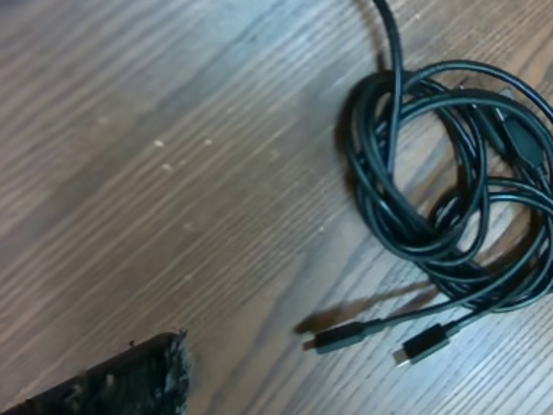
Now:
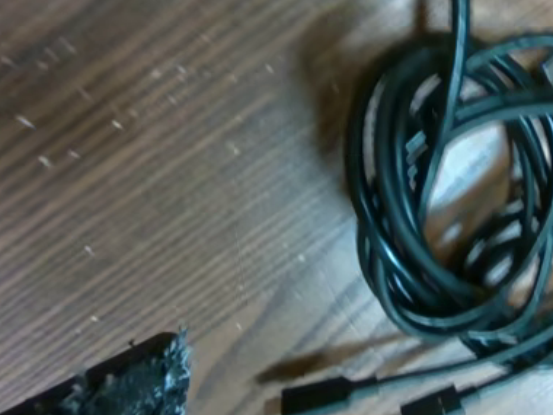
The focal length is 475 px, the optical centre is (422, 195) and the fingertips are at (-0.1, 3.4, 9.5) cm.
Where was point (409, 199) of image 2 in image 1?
[382, 160]
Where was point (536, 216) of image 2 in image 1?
[473, 179]
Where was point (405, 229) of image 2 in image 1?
[382, 177]
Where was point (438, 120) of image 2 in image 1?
[391, 113]
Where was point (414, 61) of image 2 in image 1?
[374, 84]
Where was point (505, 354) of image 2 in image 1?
[473, 294]
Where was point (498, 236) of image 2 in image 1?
[452, 201]
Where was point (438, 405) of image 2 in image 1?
[430, 338]
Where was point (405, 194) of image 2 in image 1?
[379, 157]
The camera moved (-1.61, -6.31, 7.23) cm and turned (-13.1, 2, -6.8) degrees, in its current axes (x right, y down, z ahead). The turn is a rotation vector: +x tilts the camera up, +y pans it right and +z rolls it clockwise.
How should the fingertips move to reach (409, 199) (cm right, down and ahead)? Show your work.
Match in image 1: (382, 160)
Lens distortion: small
Corrected for the turn = (382, 160) rotated by (13.1, -2, 6.8) degrees = (374, 41)
Shift in y = 41 − 199 = -158 px
Pixels from centre = 41 − 195 = -154 px
Depth = (focal length × move down − pixels from centre × move ahead) ÷ shift = (475 × (-6.31) − (-154) × 7.23) ÷ (-158) = (-2997.25 − (-1113.42)) ÷ (-158) = -1883.83 ÷ (-158) = 11.9 cm
Right of the camera = (x − centre x) × depth ÷ focal length = (409 − 422) × 11.9 ÷ 475 = -0.3 cm
Down from the camera = (y − centre y) × depth ÷ focal length = (199 − 195) × 11.9 ÷ 475 = 0.1 cm
Offset = (right, down, depth) − fingertips = (-0.3, 0.1, 11.9) − (-0.1, 3.4, 9.5) = (-0.2, -3.3, 2.4) cm
Between the fingers? no
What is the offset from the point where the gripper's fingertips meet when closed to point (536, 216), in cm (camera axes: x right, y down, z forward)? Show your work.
Match in image 1: (473, 179)
Lens distortion: small
Corrected for the turn = (473, 179) rotated by (13.1, -2, 6.8) degrees = (466, 73)
Shift in y = 73 − 216 = -143 px
Pixels from centre = 73 − 195 = -122 px
Depth = (focal length × move down − pixels from centre × move ahead) ÷ shift = (475 × (-6.31) − (-122) × 7.23) ÷ (-143) = (-2997.25 − (-882.06)) ÷ (-143) = -2115.19 ÷ (-143) = 14.8 cm
Right of the camera = (x − centre x) × depth ÷ focal length = (536 − 422) × 14.8 ÷ 475 = 3.6 cm
Down from the camera = (y − centre y) × depth ÷ focal length = (216 − 195) × 14.8 ÷ 475 = 0.7 cm
Offset = (right, down, depth) − fingertips = (3.6, 0.7, 14.8) − (-0.1, 3.4, 9.5) = (3.7, -2.7, 5.3) cm
Between the fingers? no
